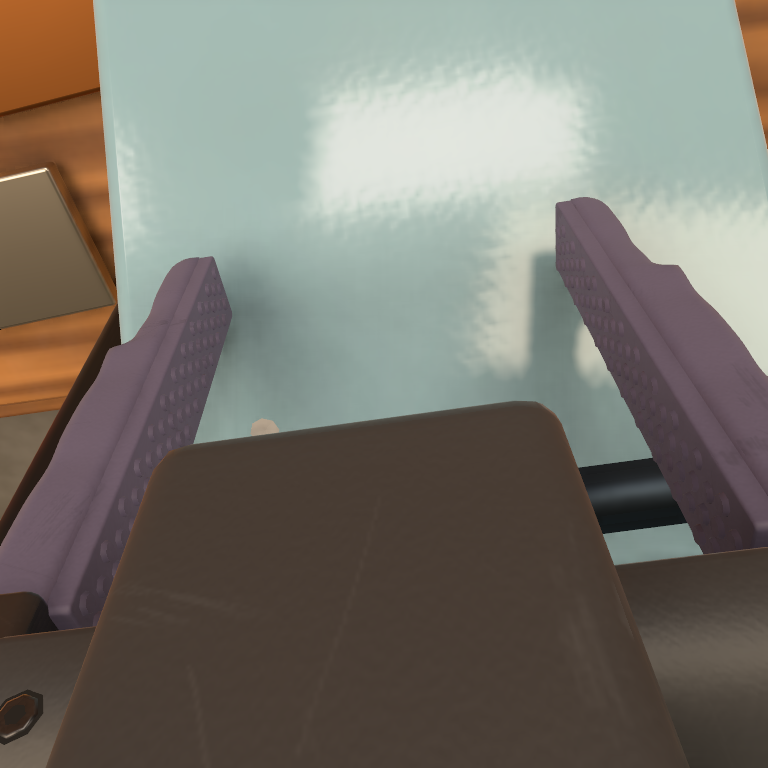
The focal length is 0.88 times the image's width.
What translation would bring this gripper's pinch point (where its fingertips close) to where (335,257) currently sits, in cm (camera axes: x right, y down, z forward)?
(-1.3, -0.3, 1.2)

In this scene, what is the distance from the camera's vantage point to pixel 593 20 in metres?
0.182

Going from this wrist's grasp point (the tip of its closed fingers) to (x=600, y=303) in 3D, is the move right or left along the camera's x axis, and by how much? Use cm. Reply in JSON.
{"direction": "right", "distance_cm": 4.0}

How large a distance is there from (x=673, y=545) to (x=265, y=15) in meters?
0.175

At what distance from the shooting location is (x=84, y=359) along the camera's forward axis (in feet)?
1.691

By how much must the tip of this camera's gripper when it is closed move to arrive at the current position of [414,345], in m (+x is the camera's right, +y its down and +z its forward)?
(0.007, 0.020, 0.008)

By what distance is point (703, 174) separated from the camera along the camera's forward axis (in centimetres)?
17.5

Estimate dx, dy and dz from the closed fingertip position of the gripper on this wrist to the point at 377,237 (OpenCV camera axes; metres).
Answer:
(-0.002, -0.008, 0.012)

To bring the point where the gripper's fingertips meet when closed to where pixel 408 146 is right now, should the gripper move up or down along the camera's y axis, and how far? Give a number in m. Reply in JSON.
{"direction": "up", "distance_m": 0.033}

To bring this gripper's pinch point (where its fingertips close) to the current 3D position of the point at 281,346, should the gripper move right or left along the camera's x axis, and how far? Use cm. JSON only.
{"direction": "left", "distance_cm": 2.7}

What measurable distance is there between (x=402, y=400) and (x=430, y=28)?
0.101 metres

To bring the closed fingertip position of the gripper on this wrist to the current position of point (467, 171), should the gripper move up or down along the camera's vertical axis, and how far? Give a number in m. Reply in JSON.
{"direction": "up", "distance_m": 0.026}

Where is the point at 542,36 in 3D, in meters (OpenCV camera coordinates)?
(0.042, -0.093, 0.183)

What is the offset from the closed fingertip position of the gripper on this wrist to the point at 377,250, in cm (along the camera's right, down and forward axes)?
(-0.2, -0.5, 1.1)

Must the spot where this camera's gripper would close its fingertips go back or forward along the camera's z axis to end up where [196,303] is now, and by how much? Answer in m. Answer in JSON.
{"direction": "back", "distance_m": 0.020}

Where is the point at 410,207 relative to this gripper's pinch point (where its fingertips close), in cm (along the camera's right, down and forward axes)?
(0.6, -1.6, 1.2)

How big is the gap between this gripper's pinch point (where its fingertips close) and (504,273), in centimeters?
3.2

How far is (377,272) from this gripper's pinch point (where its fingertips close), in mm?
11

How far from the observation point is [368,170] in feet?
0.592

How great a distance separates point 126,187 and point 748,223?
16.2cm
